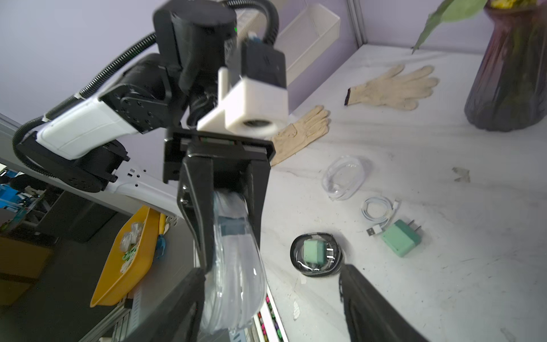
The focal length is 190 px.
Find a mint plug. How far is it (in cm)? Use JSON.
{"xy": [400, 241], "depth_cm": 32.7}
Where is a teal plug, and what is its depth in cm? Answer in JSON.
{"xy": [314, 251], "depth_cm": 39.1}
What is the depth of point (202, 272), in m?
0.095
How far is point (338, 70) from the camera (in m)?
0.741
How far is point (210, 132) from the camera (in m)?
0.170
